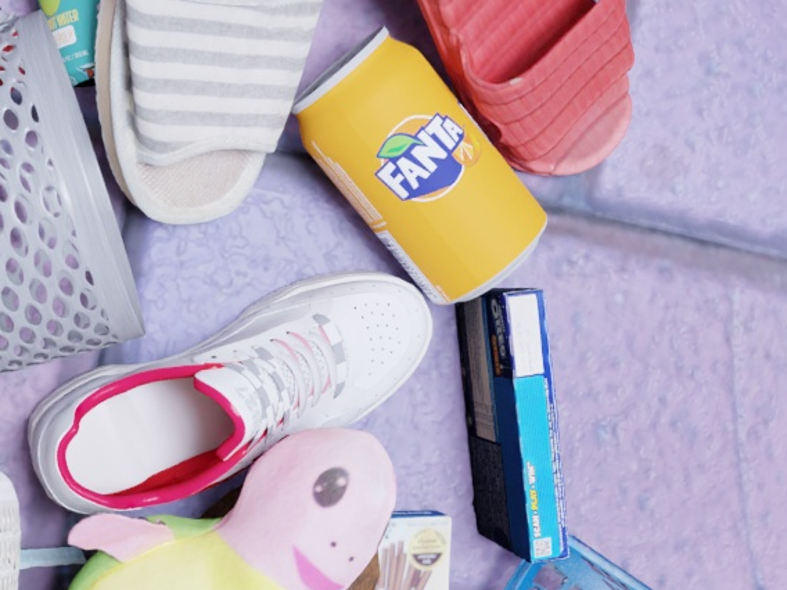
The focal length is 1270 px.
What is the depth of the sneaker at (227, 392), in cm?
67.2
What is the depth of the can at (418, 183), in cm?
69.4
